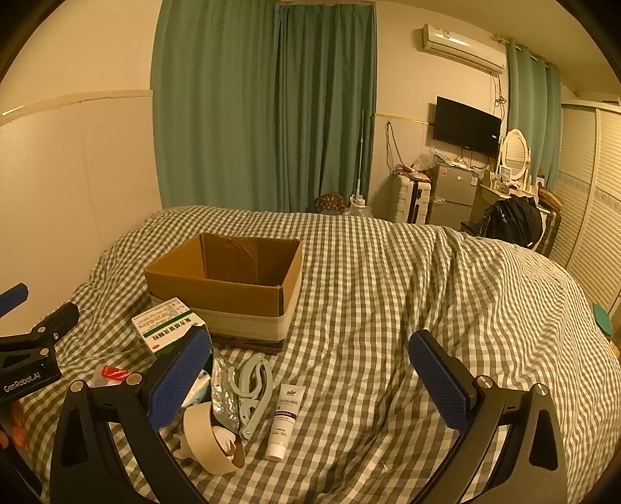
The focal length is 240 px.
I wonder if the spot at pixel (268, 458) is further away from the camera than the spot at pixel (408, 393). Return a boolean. False
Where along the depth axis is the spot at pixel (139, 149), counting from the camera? 61.6 centimeters.
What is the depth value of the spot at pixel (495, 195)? 157.0 centimeters.
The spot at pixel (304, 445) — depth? 20.8 centimeters.
